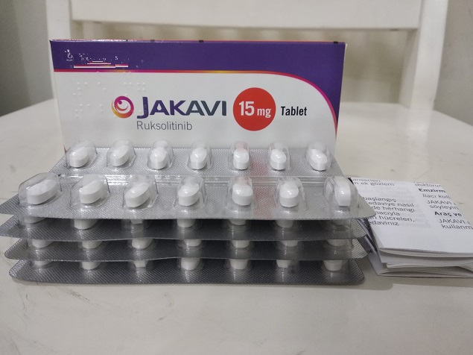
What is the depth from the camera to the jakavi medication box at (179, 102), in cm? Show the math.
Edge pixels: (55, 94), (341, 97)
Actual span parallel to the image plane: about 14.4 cm
Span in the image = sqrt((341 - 55)^2 + (97 - 94)^2) = 286 px
Focal length: about 360 px
Distance from the camera = focal length * actual span / span in the image = 360 * 14.4 / 286 = 18.1 cm
